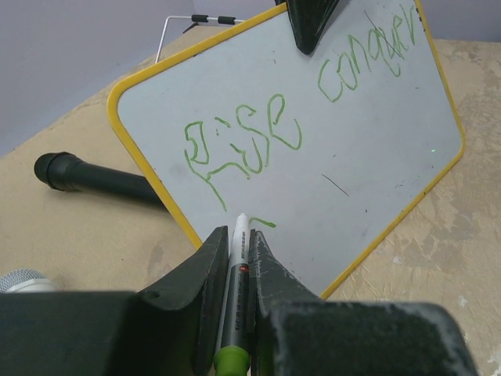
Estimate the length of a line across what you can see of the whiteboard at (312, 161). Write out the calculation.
True size ~ 20.4 cm
Edges: (245, 22), (360, 261)
Size in the image = sqrt((360 - 245)**2 + (261 - 22)**2) = 265 px
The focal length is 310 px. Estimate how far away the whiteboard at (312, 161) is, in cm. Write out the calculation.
Distance = focal length * true size / size in the image = 310 * 20.4 / 265 = 23.9 cm
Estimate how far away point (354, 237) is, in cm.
24.8
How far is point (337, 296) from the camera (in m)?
0.249
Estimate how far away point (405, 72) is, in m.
0.268
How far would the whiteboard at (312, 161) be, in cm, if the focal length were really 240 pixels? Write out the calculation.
Distance = focal length * true size / size in the image = 240 * 20.4 / 265 = 18.5 cm
